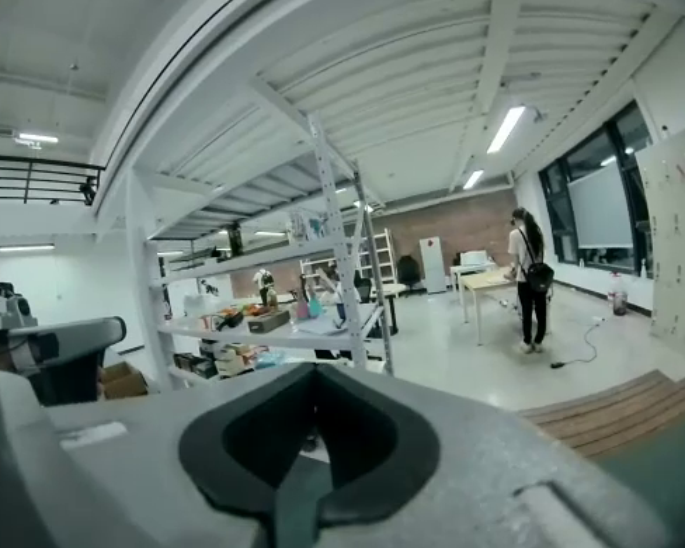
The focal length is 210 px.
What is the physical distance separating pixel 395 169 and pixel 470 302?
3074mm

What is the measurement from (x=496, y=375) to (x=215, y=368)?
100.39 inches

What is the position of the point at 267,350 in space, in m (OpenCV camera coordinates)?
(-0.647, 0.683, 1.751)

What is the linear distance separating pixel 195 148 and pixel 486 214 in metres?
5.826

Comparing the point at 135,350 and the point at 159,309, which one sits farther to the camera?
the point at 135,350

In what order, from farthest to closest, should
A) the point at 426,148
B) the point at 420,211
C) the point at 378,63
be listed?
the point at 420,211
the point at 426,148
the point at 378,63

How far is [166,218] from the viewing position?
3.482 meters

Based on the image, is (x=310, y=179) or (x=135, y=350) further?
(x=135, y=350)

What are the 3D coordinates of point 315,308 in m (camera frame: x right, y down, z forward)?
(-0.158, 0.203, 1.232)

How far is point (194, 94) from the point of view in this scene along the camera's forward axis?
0.948m

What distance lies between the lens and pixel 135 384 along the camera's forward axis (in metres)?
1.350

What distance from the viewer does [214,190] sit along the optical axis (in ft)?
9.009

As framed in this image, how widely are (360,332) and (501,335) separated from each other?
2.782m

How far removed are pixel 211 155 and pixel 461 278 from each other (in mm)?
3845

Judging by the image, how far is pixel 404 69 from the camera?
4.634ft

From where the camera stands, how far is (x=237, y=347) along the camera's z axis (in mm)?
1764

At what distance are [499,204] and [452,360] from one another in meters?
4.217

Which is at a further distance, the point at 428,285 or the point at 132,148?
the point at 428,285

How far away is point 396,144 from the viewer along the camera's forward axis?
276.7cm

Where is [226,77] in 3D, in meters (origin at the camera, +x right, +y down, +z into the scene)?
(-0.714, -1.263, 0.921)

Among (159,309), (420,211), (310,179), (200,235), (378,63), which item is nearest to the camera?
(310,179)

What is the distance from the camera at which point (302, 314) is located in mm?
1243

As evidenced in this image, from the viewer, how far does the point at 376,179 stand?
4031 millimetres
